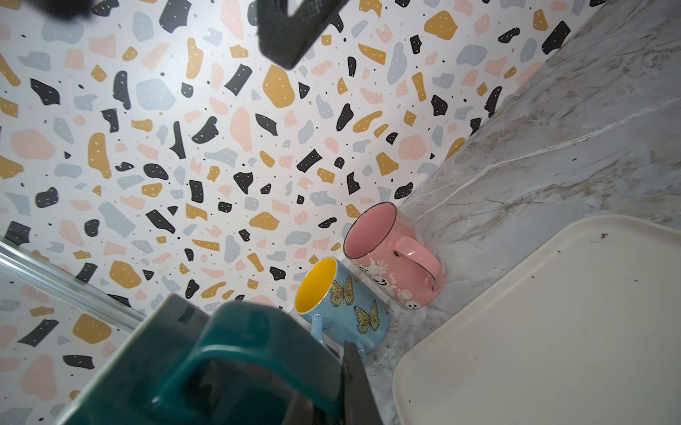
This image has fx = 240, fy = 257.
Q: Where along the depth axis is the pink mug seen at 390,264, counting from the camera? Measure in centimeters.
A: The depth is 27.7cm.
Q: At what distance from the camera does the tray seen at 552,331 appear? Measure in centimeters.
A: 20.4cm or so.
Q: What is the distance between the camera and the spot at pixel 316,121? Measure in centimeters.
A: It's roughly 48.0cm from the lens.
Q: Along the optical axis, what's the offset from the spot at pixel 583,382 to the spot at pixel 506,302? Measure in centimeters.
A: About 7.1cm further away.
